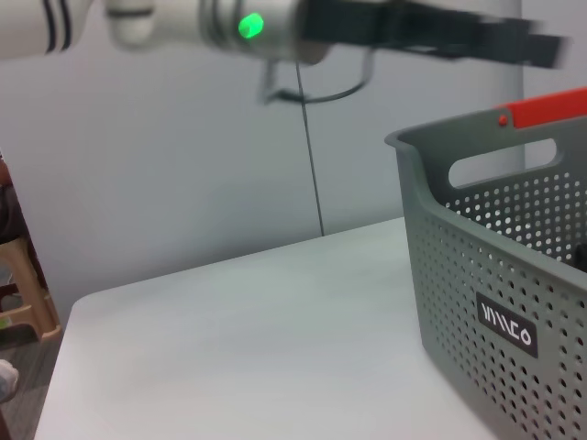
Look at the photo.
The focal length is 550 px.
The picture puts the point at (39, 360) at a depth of 209.2 centimetres.
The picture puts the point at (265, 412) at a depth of 46.6 centimetres.
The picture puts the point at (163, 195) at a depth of 78.7 centimetres.
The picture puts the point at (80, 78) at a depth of 71.9 centimetres.
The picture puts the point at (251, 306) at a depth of 64.5 centimetres.
